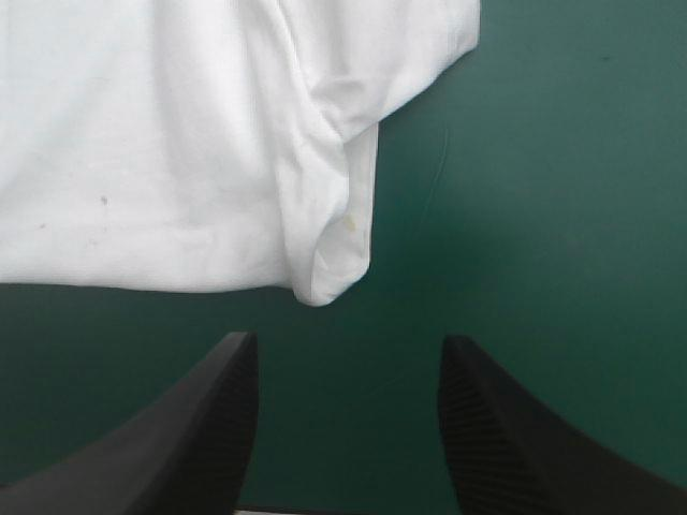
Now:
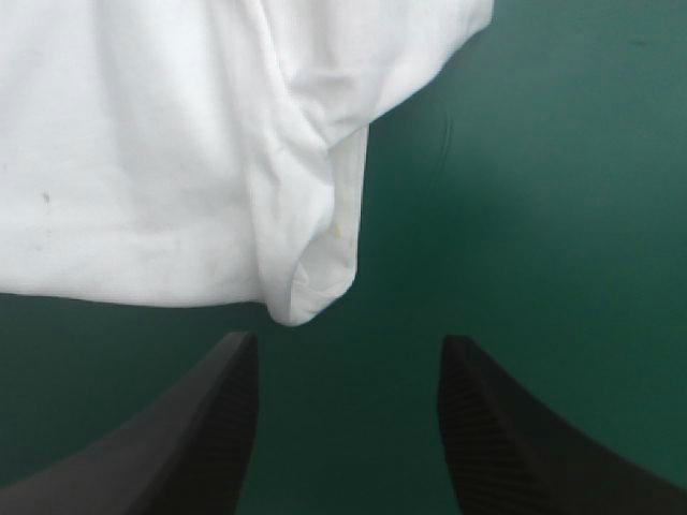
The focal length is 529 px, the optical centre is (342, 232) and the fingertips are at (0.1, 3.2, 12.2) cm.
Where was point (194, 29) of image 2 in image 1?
[234, 53]
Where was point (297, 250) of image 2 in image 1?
[318, 228]
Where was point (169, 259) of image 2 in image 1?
[206, 249]
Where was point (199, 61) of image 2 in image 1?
[237, 79]
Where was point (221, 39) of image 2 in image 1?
[256, 60]
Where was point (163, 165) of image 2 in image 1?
[204, 168]
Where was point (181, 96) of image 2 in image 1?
[222, 107]
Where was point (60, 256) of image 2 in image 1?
[113, 251]
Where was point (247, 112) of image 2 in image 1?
[276, 115]
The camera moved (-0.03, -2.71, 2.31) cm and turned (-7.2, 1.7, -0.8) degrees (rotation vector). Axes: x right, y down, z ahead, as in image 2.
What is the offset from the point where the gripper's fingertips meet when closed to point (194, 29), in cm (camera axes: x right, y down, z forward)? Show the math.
Match in image 1: (234, 53)
Lens distortion: small
Without the rotation = (234, 53) rotated by (7.2, -1.7, 0.8) degrees = (214, -28)
Shift in y = -28 - 29 = -57 px
Pixels from centre = -28 - 232 = -260 px
Depth = (focal length * move down - pixels from centre * move ahead) / shift = (529 * (-2.71) - (-260) * 2.31) / (-57) = (-1433.59 - (-600.6)) / (-57) = -832.99 / (-57) = 14.6 cm
Right of the camera = (x - centre x) * depth / focal length = (194 - 342) * 14.6 / 529 = -4.1 cm
Down from the camera = (y - centre y) * depth / focal length = (29 - 232) * 14.6 / 529 = -5.6 cm
Offset = (right, down, depth) - fingertips = (-4.1, -5.6, 14.6) - (0.1, 3.2, 12.2) = (-4.2, -8.8, 2.4) cm
Between the fingers? no
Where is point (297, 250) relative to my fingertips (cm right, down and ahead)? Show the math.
Match in image 1: (318, 228)
Lens distortion: small
Without the rotation = (318, 228) rotated by (7.2, -1.7, 0.8) degrees = (302, 161)
Shift in y = 161 - 250 = -89 px
Pixels from centre = 161 - 232 = -71 px
Depth = (focal length * move down - pixels from centre * move ahead) / shift = (529 * (-2.71) - (-71) * 2.31) / (-89) = (-1433.59 - (-164.01)) / (-89) = -1269.58 / (-89) = 14.3 cm
Right of the camera = (x - centre x) * depth / focal length = (297 - 342) * 14.3 / 529 = -1.2 cm
Down from the camera = (y - centre y) * depth / focal length = (250 - 232) * 14.3 / 529 = 0.5 cm
Offset = (right, down, depth) - fingertips = (-1.2, 0.5, 14.3) - (0.1, 3.2, 12.2) = (-1.3, -2.7, 2.1) cm
Between the fingers? no
